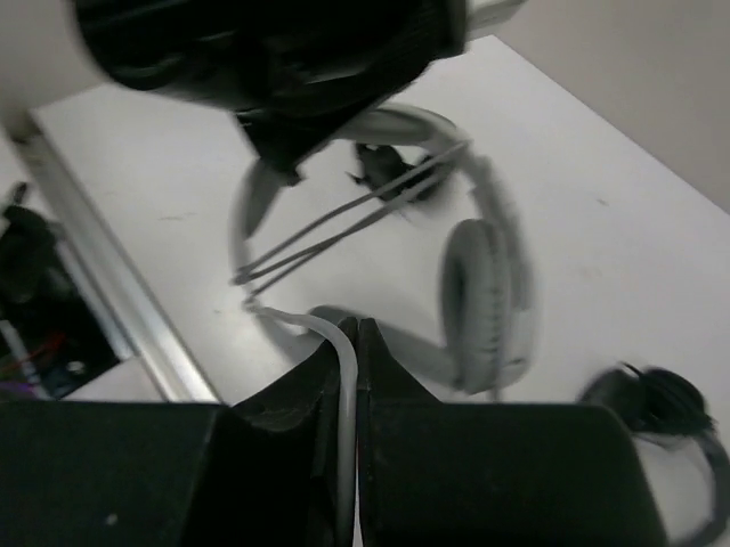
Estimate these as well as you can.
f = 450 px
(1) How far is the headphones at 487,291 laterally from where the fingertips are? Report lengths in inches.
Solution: Right 3.0 inches
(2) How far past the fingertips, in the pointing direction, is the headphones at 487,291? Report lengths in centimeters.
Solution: 9.4 centimeters
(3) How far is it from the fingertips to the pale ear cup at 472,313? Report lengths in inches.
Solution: 6.3 inches
